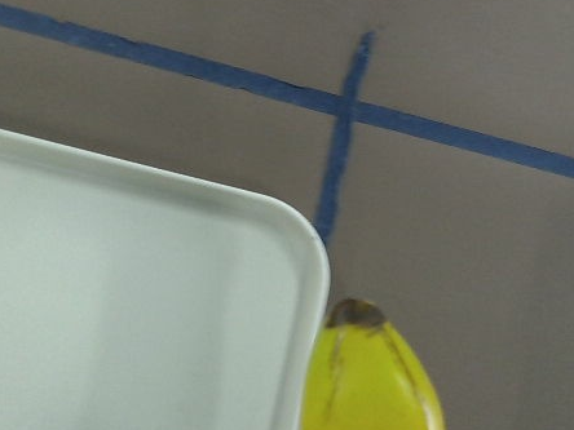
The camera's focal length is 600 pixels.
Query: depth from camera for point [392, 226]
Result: 27.6 cm.
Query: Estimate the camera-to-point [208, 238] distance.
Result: 26.7 cm.
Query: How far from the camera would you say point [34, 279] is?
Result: 26.3 cm.
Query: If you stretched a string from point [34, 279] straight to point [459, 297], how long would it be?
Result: 18.7 cm.
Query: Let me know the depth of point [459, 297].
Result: 27.5 cm.
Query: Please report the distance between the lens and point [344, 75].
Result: 28.2 cm.
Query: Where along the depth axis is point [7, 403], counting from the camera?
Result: 25.7 cm.
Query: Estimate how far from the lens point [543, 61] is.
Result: 28.9 cm.
